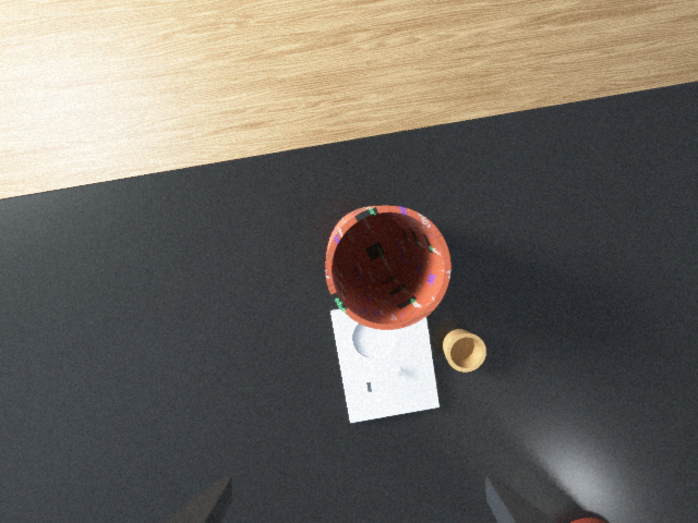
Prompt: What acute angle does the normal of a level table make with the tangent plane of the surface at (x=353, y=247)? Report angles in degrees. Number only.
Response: 90

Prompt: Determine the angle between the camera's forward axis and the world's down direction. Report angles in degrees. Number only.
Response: 8

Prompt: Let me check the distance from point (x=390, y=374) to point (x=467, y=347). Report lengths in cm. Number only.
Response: 8.8

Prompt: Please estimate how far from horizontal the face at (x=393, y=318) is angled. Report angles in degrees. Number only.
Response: 89

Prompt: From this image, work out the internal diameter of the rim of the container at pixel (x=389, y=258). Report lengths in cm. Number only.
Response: 8.1

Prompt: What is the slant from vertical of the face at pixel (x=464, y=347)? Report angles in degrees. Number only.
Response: 90

